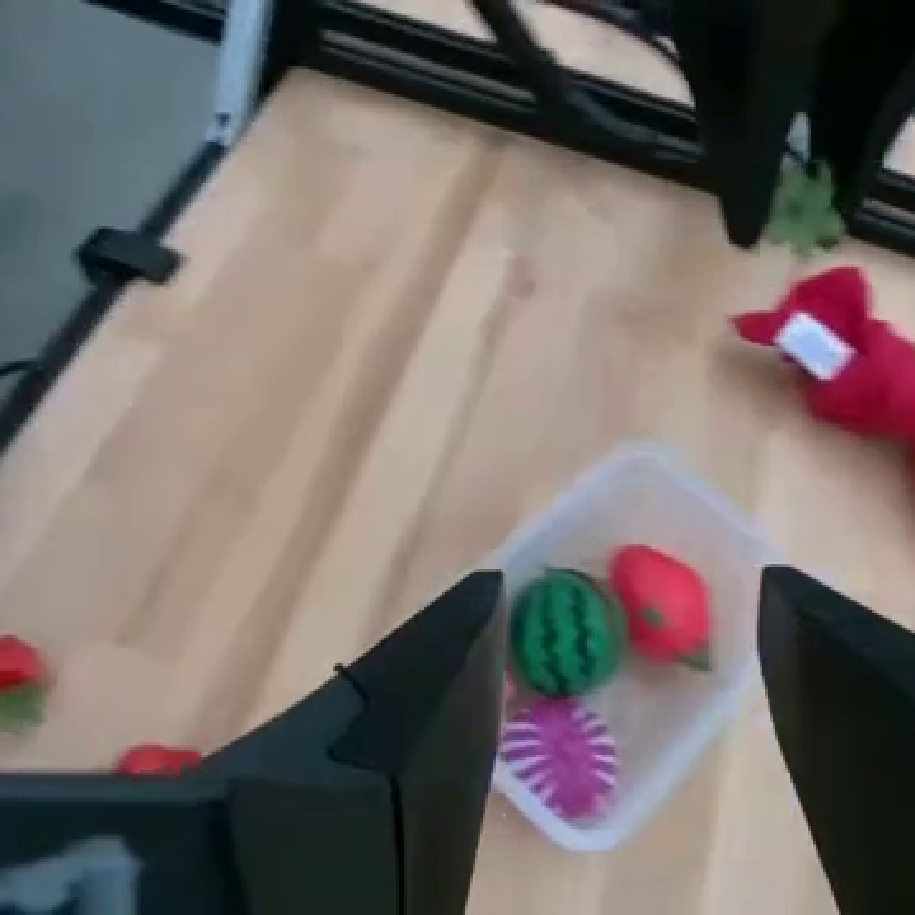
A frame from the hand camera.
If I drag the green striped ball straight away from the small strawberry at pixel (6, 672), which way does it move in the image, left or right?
right
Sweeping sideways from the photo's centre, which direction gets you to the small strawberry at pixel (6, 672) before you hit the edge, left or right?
left
